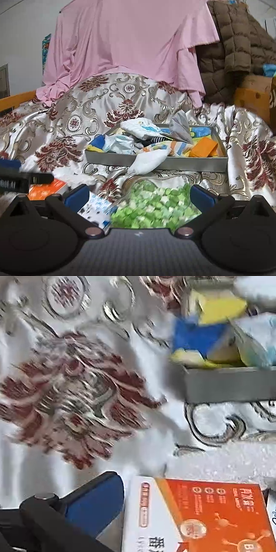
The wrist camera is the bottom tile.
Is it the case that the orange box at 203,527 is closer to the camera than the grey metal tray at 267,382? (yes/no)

yes

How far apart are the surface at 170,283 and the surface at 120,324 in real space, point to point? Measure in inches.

4.5

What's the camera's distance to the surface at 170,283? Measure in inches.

19.9

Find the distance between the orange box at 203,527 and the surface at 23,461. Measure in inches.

5.8

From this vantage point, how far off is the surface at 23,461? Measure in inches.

10.3

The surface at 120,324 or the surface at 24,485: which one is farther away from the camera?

surface at 120,324

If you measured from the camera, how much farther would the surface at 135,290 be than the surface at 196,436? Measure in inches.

7.0

